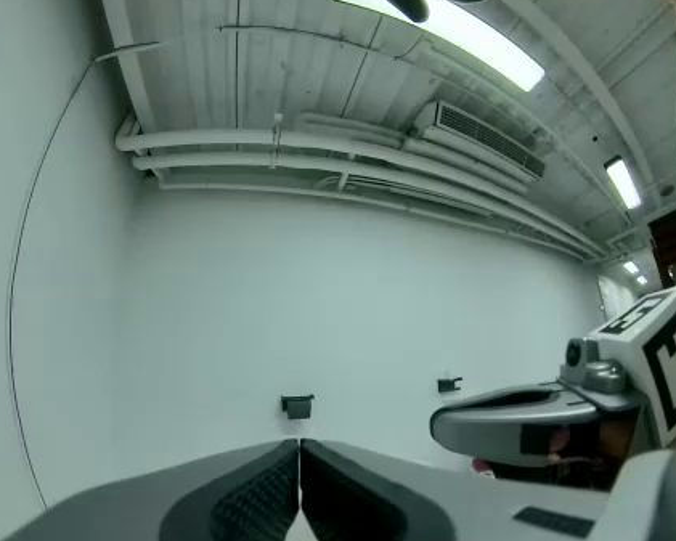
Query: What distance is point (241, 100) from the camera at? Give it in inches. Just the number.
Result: 58.9
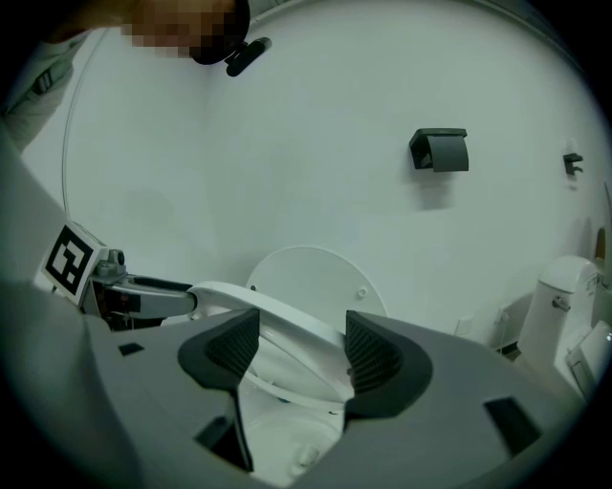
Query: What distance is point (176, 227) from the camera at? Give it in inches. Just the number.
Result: 23.6
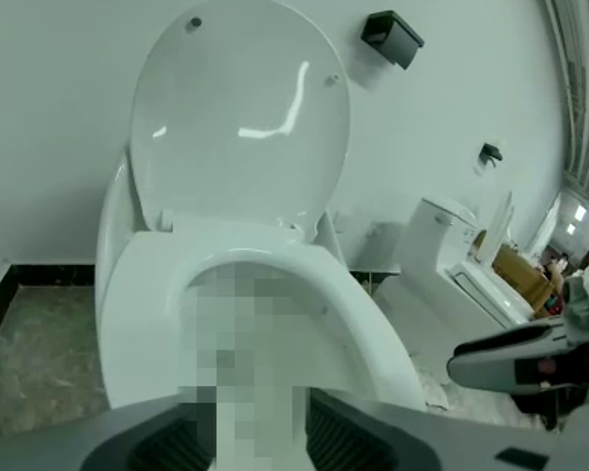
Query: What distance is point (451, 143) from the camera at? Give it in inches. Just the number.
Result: 43.4
